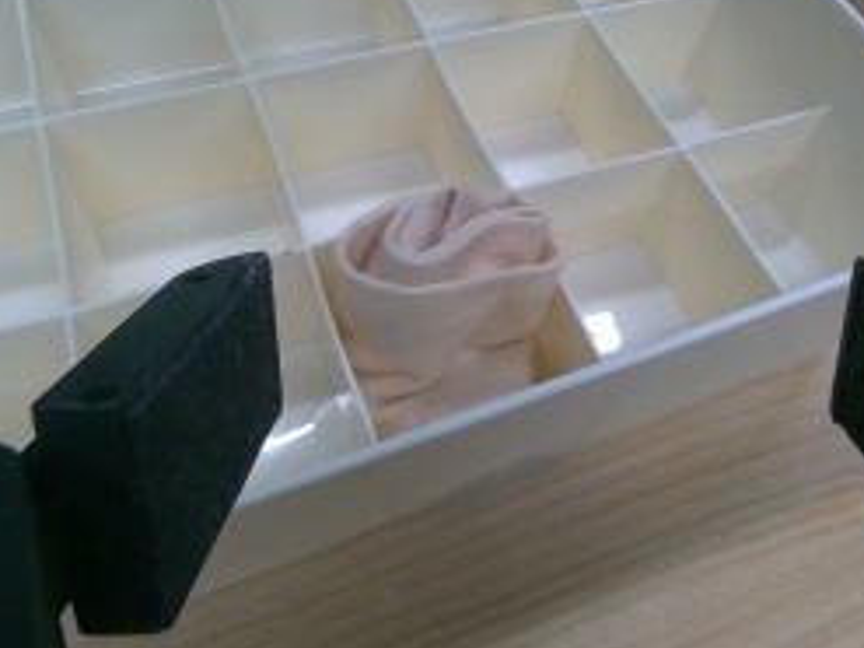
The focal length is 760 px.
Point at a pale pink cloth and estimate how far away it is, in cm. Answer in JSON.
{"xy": [449, 257], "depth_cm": 17.4}
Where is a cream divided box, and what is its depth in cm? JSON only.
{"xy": [103, 75], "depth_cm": 27.2}
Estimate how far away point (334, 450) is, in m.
0.213
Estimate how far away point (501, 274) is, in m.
0.178
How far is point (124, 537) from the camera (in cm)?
6.5
